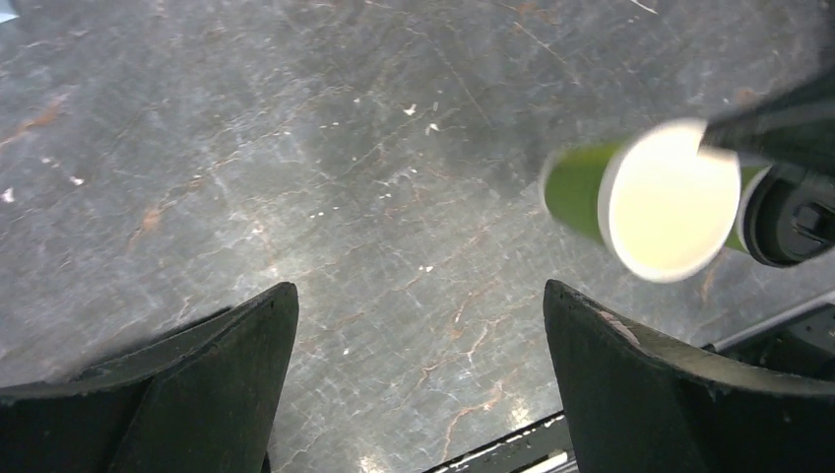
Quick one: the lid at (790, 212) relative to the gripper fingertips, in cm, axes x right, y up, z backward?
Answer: (28.6, 3.8, -17.8)
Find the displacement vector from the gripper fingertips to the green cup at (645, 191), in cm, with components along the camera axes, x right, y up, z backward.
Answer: (12.5, 4.4, -8.6)
